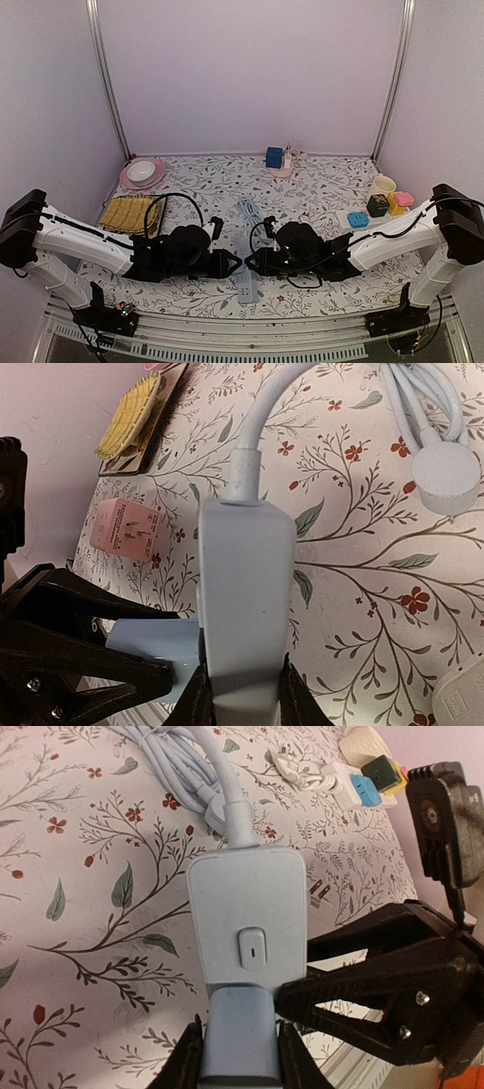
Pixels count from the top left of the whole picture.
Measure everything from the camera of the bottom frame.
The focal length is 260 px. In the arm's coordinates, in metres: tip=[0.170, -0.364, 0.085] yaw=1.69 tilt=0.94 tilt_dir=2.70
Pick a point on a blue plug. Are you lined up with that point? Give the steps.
Blue plug: at (238, 1029)
Where the gripper would land if it went straight down: (170, 1013)
Offset right in the image ≈ -0.010 m (as if seen from straight overhead; perspective puts the point's pixel right of the landing spot)
Offset up in the image ≈ 0.005 m (as if seen from straight overhead; perspective puts the point's pixel below the landing spot)
Image right, in the arm's axes = (cos(yaw), sin(yaw)) = (cos(1.69), sin(1.69)) = (-0.119, 0.993)
Image up, in the arm's axes = (-sin(yaw), cos(yaw)) = (-0.993, -0.119)
Move = offset right · image right + offset up · image up = -0.010 · (-0.119, 0.993) + 0.005 · (-0.993, -0.119) = (-0.004, -0.011) m
Goal = tip + move = (0.170, -0.364) + (-0.004, -0.011) = (0.166, -0.375) m
Distance to move = √((-0.004)² + (-0.011)²) = 0.012 m
Lined up (within 0.02 m)? 0.012 < 0.02, so yes
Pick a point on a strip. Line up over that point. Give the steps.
Strip: at (246, 900)
Where the gripper would land if it went straight down: (170, 1013)
Offset right in the image ≈ -0.010 m (as if seen from straight overhead; perspective puts the point's pixel right of the landing spot)
Offset up in the image ≈ 0.050 m
Image right, in the arm's axes = (cos(yaw), sin(yaw)) = (cos(1.69), sin(1.69)) = (-0.119, 0.993)
Image up, in the arm's axes = (-sin(yaw), cos(yaw)) = (-0.993, -0.119)
Move = offset right · image right + offset up · image up = -0.010 · (-0.119, 0.993) + 0.050 · (-0.993, -0.119) = (-0.048, -0.016) m
Goal = tip + move = (0.170, -0.364) + (-0.048, -0.016) = (0.122, -0.380) m
Distance to move = √((-0.048)² + (-0.016)²) = 0.051 m
Lined up to begin with (within 0.02 m)? 0.051 ≥ 0.02, so no
